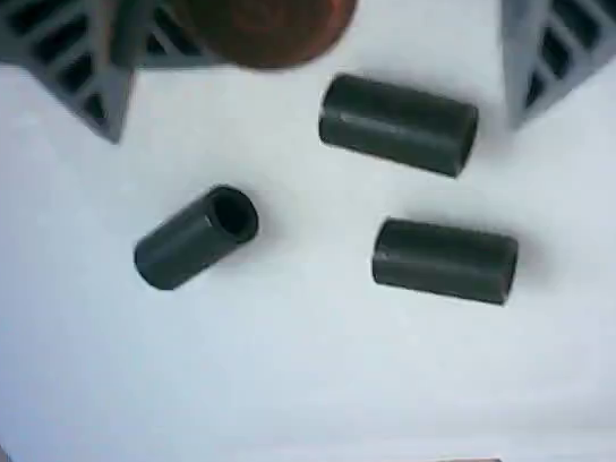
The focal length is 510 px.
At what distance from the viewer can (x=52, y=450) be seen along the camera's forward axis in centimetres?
18.6

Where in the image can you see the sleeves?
(197, 239)

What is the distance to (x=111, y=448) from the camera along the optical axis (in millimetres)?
193

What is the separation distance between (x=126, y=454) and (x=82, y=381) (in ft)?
0.10

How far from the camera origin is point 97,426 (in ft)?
0.64

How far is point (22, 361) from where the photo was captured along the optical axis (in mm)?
192

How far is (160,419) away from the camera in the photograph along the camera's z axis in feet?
0.67

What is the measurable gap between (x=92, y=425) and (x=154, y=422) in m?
0.02

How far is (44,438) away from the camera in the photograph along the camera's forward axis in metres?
0.19

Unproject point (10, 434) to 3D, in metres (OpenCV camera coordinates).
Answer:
(-0.104, 0.071, 0.183)

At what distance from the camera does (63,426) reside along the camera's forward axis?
0.19m

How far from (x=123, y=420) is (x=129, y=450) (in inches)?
0.42

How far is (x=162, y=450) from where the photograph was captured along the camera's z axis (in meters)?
0.20

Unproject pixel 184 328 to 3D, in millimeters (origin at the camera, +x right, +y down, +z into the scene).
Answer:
(-49, 39, 206)
